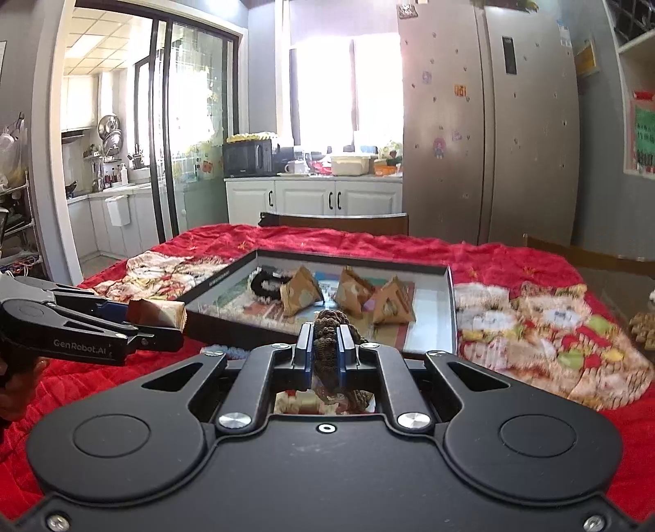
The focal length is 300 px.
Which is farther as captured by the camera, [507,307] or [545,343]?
[507,307]

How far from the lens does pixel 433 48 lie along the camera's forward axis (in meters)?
1.119

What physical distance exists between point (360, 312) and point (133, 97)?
4.148 m

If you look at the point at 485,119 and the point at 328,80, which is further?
the point at 328,80

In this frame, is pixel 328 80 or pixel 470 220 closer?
pixel 470 220

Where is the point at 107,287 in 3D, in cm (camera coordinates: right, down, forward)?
(-39.9, 5.5, 45.3)

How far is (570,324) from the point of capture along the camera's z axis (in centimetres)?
30.2

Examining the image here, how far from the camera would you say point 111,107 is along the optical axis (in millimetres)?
2901

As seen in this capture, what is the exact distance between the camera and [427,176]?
1.349m

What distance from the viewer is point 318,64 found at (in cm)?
211.8

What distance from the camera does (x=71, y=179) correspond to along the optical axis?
281.0cm

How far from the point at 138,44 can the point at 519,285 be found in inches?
150.34

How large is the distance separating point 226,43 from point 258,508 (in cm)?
287.6

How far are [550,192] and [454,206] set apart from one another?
0.502m

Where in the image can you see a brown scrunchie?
(328, 327)

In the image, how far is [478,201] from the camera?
1287 millimetres

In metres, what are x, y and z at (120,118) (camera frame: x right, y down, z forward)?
(-2.649, -1.797, 2.978)

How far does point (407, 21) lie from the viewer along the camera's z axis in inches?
43.58
